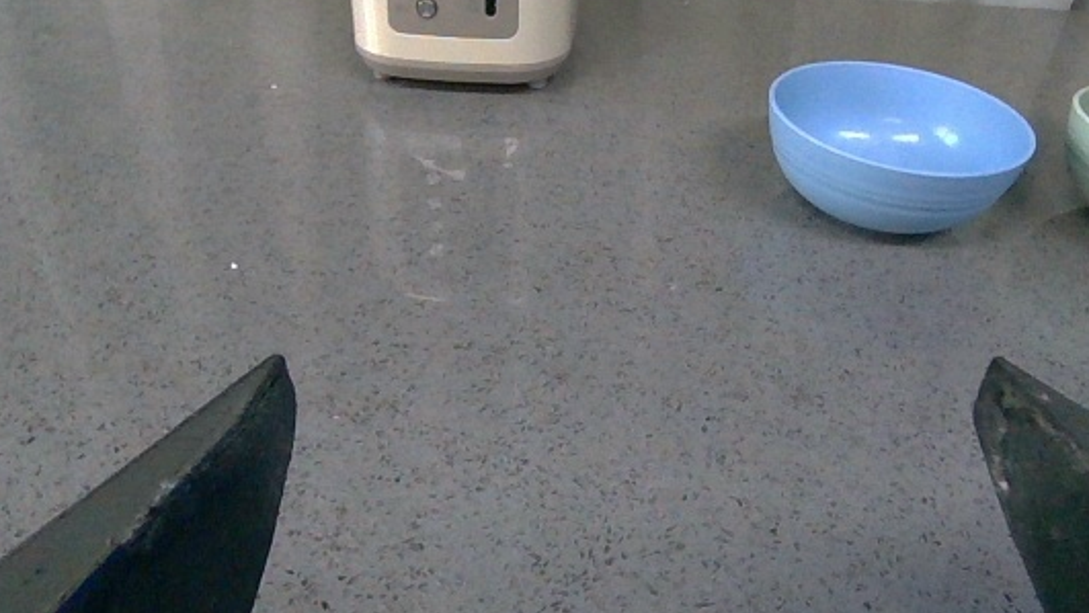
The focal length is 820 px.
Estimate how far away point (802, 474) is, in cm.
29.2
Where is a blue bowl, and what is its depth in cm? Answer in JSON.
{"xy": [901, 150], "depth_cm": 47.3}
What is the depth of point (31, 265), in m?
0.379
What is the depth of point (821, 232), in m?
0.426
